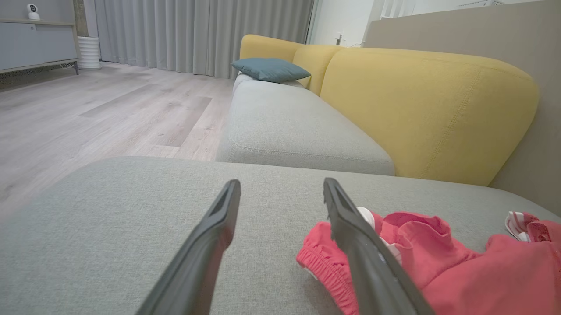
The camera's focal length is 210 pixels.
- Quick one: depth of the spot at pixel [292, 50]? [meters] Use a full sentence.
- The camera is separated from the spot at pixel [292, 50] by 2.547 m.
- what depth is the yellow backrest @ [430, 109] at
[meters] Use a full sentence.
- From where the picture was taken, the yellow backrest @ [430, 109] is about 0.626 m away.
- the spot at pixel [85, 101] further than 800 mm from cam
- yes
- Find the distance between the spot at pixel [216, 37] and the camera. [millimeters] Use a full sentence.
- The distance between the lens and the spot at pixel [216, 37] is 3140 mm.
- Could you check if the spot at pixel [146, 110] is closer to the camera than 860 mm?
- no
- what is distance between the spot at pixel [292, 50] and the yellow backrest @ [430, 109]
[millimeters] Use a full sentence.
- The distance separating the spot at pixel [292, 50] and the yellow backrest @ [430, 109] is roughly 2296 mm.
